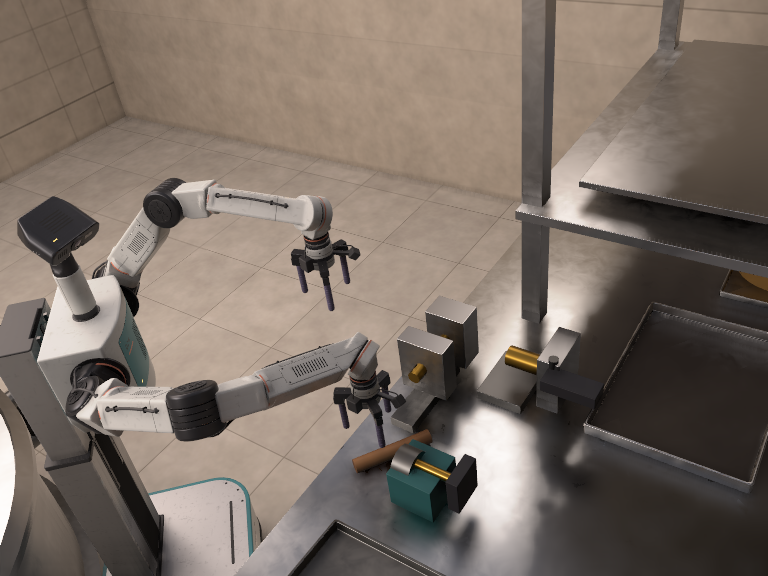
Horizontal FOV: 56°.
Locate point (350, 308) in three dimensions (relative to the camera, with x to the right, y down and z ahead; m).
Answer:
(-0.173, 0.106, 3.737)

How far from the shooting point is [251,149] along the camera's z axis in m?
5.363

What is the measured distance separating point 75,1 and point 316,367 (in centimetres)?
510.2

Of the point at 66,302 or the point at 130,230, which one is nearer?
the point at 66,302

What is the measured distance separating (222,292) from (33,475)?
186.9 cm

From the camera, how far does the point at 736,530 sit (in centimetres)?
159.6

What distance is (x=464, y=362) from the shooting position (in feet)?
6.669

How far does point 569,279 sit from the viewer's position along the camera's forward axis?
2.360 meters

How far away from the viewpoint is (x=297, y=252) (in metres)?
1.850

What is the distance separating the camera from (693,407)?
187.5 centimetres

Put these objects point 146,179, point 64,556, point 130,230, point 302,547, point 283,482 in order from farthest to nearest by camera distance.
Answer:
point 146,179 → point 283,482 → point 64,556 → point 130,230 → point 302,547

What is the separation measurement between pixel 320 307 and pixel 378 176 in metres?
1.372

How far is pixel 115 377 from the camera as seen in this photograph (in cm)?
175.2

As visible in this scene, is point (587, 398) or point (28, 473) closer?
point (587, 398)

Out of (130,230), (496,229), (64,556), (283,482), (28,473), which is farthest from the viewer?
(496,229)

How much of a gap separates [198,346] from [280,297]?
0.511 metres

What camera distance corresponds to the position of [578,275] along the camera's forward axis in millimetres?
2371

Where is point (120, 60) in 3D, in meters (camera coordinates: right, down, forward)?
(-2.099, -1.812, 5.763)

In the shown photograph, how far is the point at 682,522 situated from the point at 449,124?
10.172 feet

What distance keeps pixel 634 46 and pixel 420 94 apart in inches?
51.30

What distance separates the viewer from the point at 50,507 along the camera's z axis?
8.057ft

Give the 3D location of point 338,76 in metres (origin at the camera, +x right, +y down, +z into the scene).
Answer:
(-0.289, -1.343, 4.593)

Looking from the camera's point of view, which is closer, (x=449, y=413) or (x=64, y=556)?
(x=449, y=413)
